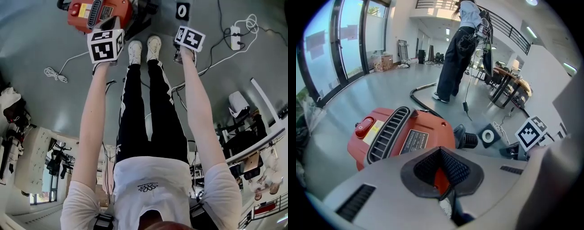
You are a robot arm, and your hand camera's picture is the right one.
Which lies at a shorter distance from the camera: point [393, 84] or point [390, 58]?
point [393, 84]
From the camera's viewpoint, is point [406, 83] closer in than point [454, 121]?
no
Point [399, 58] or point [482, 109]: which one is nearer the camera?
point [482, 109]
Find the distance between point [498, 100] and the camera. Report lengths in millimeters.
1727
Please compute the straight-line distance between point [482, 109] and point [399, 58]. Report lengths in millimeters.
3700
